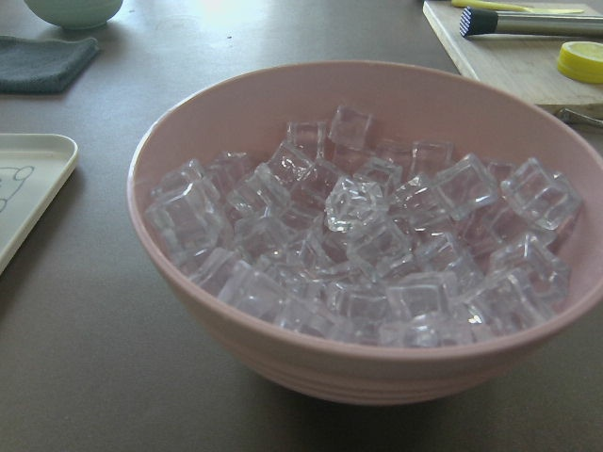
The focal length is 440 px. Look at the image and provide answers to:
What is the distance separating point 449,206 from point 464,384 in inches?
4.13

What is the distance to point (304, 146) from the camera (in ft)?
0.853

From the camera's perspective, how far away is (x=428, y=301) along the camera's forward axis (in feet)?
0.532

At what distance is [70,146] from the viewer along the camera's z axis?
348mm

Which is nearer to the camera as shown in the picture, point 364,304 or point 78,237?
point 364,304

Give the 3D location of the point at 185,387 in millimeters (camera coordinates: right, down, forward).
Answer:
(-56, 76, 211)

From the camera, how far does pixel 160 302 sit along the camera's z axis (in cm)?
24.8

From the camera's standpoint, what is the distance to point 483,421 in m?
0.201

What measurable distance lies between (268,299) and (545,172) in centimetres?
13.4

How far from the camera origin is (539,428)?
19.8 cm

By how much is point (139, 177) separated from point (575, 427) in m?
0.222

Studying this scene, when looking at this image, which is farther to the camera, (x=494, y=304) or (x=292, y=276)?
(x=292, y=276)

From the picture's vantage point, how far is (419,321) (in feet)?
0.491

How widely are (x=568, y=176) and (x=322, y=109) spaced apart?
0.444ft

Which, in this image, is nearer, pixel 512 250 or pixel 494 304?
pixel 494 304

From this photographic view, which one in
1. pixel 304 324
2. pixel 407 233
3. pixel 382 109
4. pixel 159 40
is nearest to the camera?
pixel 304 324

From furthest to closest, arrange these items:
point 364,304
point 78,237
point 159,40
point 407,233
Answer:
point 159,40 → point 78,237 → point 407,233 → point 364,304

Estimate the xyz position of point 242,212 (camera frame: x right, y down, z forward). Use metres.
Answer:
(-0.030, -0.008, 0.225)

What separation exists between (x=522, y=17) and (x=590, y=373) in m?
0.446

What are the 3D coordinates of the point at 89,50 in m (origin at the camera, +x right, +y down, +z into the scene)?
(-0.244, -0.205, 0.502)

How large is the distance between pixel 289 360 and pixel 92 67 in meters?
0.479

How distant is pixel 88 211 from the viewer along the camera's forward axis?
12.07 inches

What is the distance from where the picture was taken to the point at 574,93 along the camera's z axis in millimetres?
413
